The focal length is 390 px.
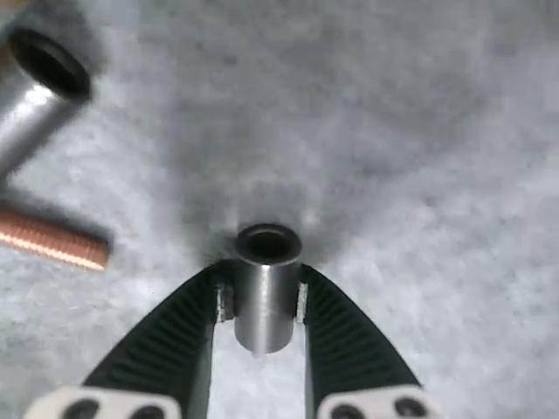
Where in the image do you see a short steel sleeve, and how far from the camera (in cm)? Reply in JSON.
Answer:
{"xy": [266, 289], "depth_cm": 10.5}

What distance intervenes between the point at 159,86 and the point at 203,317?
2.25 inches

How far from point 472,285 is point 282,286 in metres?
0.07

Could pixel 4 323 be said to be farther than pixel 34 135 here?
Yes

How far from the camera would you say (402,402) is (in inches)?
2.94

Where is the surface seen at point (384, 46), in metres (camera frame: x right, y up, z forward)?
(0.021, 0.036, 0.087)

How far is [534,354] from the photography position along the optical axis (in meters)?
0.17

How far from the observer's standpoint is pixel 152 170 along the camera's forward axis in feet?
0.33

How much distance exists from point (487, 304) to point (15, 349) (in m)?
0.17

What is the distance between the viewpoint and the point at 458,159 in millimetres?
107

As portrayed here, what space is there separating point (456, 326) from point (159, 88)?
0.440 ft

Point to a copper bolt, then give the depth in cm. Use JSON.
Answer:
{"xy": [53, 243], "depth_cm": 10.0}

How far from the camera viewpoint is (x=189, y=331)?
0.10 meters

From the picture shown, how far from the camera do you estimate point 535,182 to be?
0.374 feet

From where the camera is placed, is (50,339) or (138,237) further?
(50,339)

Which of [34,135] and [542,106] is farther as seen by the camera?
[542,106]

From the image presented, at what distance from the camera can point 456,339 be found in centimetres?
15.7

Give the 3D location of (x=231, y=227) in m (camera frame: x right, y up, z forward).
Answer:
(-0.016, -0.005, 0.112)

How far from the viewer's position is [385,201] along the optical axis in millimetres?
112
